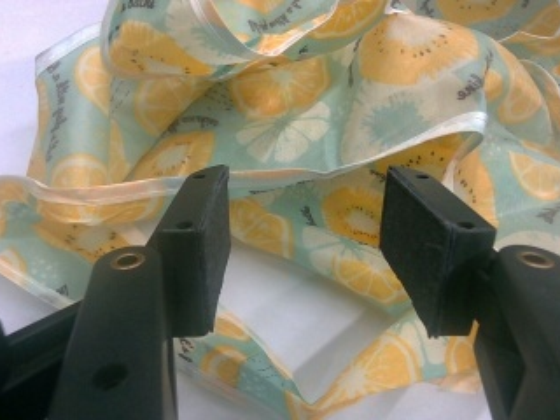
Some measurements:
**Find the distance between point x=237, y=18 and the bag located at x=331, y=105. A rough figure will do. Don't use digits.**
Fifty millimetres

**Looking at this photo, what's the depth of point x=336, y=58? A rough figure will do. Don't use digits.**
One hundred seventy-one millimetres

**What's the depth of point x=466, y=231 in this frame? A rough figure will do. Don't use digits.**
Seventy-six millimetres

**Which of point x=494, y=312 and the bag located at x=331, y=105 is at the greater distance from the camera?**
The bag located at x=331, y=105

